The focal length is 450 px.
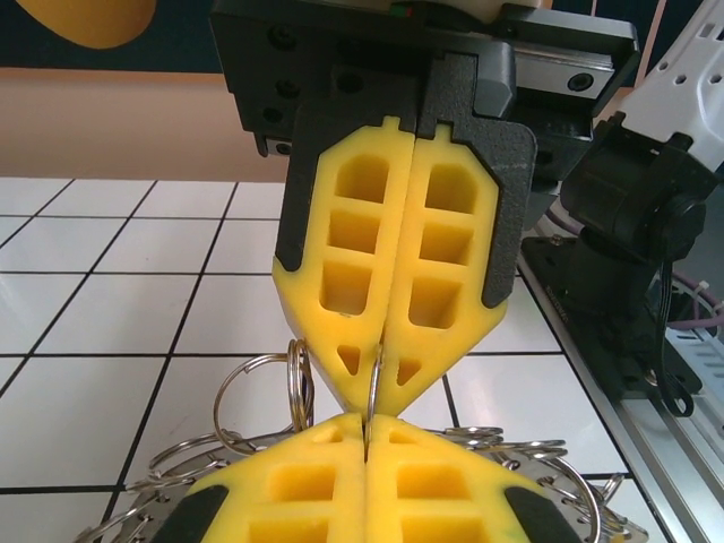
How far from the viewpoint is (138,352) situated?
32.8cm

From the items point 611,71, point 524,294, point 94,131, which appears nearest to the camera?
point 611,71

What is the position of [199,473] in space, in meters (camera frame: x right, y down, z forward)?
(-0.091, 0.114, 0.253)

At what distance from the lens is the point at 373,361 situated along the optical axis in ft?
0.305

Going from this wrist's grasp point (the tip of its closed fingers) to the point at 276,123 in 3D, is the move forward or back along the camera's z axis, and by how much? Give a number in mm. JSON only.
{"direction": "forward", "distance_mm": 37}

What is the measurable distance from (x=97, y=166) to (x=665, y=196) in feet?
2.180

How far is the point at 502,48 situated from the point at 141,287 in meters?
0.369

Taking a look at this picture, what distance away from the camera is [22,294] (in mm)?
374

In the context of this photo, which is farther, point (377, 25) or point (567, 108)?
point (567, 108)

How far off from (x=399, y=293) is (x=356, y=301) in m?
0.012

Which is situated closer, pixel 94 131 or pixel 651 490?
pixel 651 490

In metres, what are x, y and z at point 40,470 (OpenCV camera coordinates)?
(-0.183, 0.112, 0.254)

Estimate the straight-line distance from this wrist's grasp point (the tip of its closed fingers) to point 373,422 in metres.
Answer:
0.010

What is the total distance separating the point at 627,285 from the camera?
0.345 metres

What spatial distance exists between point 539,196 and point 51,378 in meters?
0.330

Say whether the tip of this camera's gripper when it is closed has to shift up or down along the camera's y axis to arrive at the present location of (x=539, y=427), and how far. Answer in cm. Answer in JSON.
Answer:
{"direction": "down", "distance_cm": 6.6}

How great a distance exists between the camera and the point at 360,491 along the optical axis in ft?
0.209

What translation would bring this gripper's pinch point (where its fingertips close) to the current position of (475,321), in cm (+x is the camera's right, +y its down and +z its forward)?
(2.3, -2.4, 0.1)

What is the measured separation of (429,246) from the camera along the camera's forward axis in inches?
3.93

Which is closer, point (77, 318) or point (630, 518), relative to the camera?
point (630, 518)

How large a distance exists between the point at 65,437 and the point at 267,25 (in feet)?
0.923

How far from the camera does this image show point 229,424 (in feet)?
0.928

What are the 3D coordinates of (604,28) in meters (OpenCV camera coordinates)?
(0.058, -0.059, 0.106)

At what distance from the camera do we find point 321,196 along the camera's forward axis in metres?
0.095

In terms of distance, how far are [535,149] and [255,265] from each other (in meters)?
0.354

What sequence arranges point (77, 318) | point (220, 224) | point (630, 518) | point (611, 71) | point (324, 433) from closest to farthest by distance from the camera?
point (324, 433) → point (611, 71) → point (630, 518) → point (77, 318) → point (220, 224)

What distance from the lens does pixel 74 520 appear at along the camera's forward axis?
0.762ft
